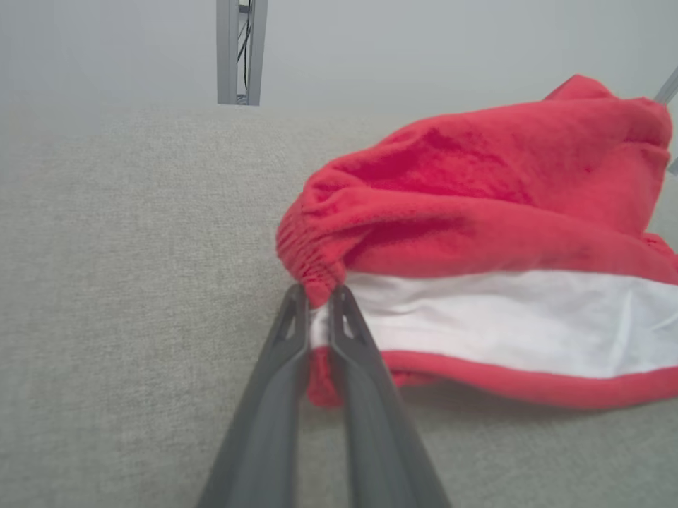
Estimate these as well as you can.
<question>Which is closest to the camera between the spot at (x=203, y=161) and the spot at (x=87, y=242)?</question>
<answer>spot at (x=87, y=242)</answer>
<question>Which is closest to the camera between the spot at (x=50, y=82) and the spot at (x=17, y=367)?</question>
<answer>spot at (x=17, y=367)</answer>
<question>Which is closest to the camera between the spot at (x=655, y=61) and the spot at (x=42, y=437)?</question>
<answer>spot at (x=42, y=437)</answer>
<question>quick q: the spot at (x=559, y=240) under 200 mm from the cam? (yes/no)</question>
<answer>Yes.</answer>
